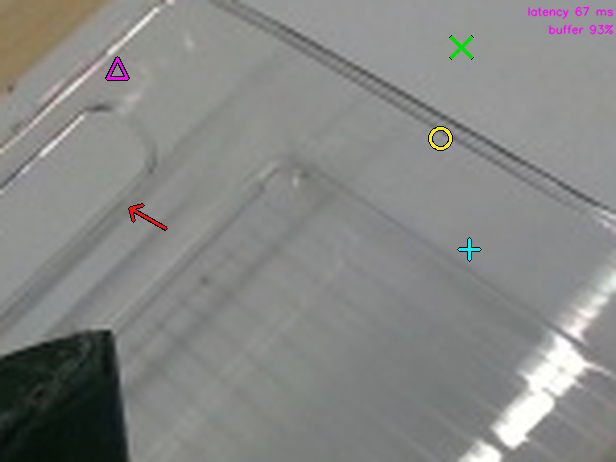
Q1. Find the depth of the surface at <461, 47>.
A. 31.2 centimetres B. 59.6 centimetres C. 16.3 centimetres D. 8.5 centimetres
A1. A. 31.2 centimetres

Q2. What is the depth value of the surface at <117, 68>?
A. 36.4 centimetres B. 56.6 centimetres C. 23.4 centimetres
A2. A. 36.4 centimetres

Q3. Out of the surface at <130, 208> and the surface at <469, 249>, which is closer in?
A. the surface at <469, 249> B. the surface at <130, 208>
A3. A. the surface at <469, 249>

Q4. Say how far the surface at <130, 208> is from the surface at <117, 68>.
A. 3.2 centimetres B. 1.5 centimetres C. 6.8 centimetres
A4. C. 6.8 centimetres

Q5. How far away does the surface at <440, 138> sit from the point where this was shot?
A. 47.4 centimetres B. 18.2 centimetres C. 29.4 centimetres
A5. C. 29.4 centimetres

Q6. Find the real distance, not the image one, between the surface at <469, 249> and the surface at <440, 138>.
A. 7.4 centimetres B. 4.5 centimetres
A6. B. 4.5 centimetres

